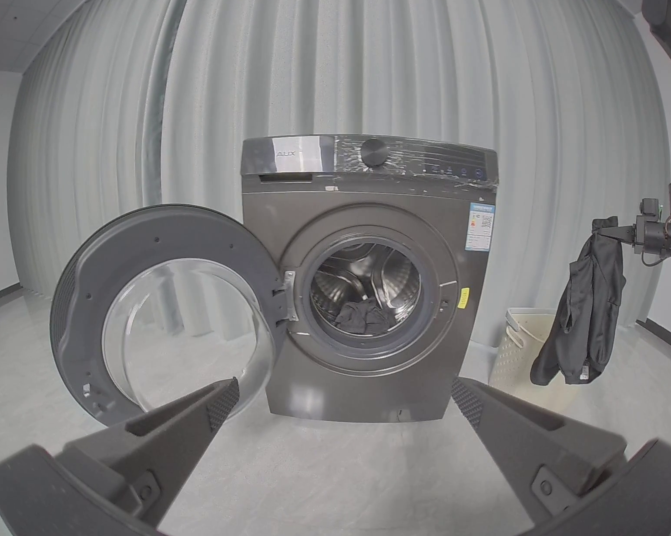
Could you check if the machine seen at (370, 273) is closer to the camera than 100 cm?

yes

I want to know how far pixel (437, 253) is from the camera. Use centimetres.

It's roughly 50.3 cm from the lens.

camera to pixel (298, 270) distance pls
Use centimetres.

The camera is 54.2 cm from pixel (298, 270).

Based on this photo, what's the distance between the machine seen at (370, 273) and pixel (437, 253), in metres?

About 0.344 m, straight-line.

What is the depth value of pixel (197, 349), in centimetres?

Estimated at 101.1 cm.

